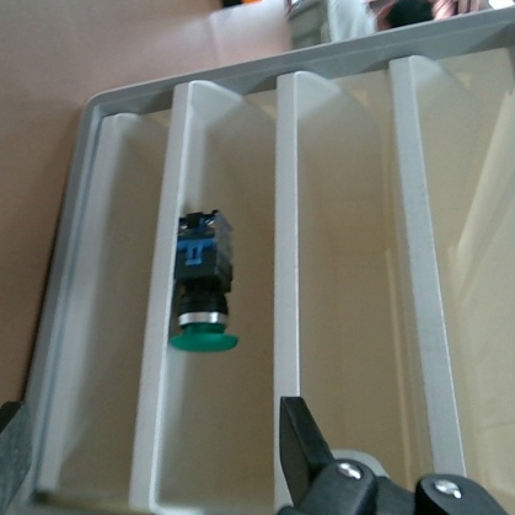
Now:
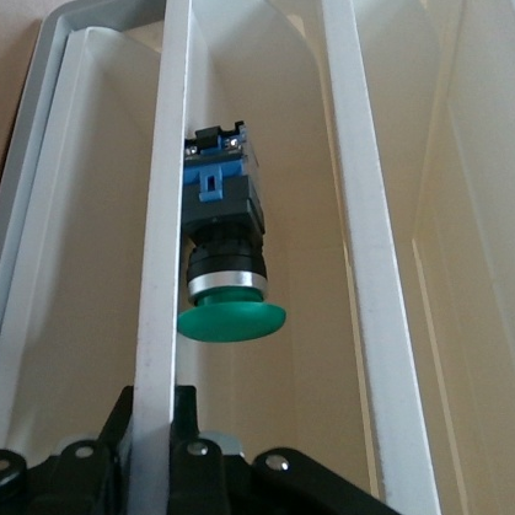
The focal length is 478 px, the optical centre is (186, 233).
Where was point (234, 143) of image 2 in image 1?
[211, 223]
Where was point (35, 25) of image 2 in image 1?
[78, 112]
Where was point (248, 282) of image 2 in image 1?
[214, 319]
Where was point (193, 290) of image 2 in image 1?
[181, 322]
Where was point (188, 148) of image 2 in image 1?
[181, 224]
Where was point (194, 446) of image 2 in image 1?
on the gripper
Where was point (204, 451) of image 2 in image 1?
on the gripper
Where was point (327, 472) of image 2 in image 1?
on the gripper
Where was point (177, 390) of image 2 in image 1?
[164, 377]
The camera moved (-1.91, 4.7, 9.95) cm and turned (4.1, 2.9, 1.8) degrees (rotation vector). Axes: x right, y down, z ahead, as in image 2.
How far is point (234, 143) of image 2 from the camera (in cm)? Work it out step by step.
Same point in image 1: (211, 223)
Lens distortion: small
Without the rotation = (211, 223) rotated by (-4.1, -2.9, -1.8) degrees = (187, 257)
Shift in y = 257 - 143 = 114 px
Pixels from centre = 257 - 233 = 24 px
Depth = (focal length * move down - pixels from centre * move ahead) / shift = (478 * 4.7 - 24 * 9.95) / 114 = (2246.6 - 238.8) / 114 = 2007.8 / 114 = 17.6 cm
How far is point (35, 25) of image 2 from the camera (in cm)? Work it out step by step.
Same point in image 1: (78, 112)
Lens distortion: small
Without the rotation = (78, 112) rotated by (-4.1, -2.9, -1.8) degrees = (51, 150)
Shift in y = 150 - 25 = 125 px
Pixels from centre = 150 - 233 = -83 px
Depth = (focal length * move down - pixels from centre * move ahead) / shift = (478 * 4.7 - (-83) * 9.95) / 125 = (2246.6 - (-825.85)) / 125 = 3072.45 / 125 = 24.6 cm
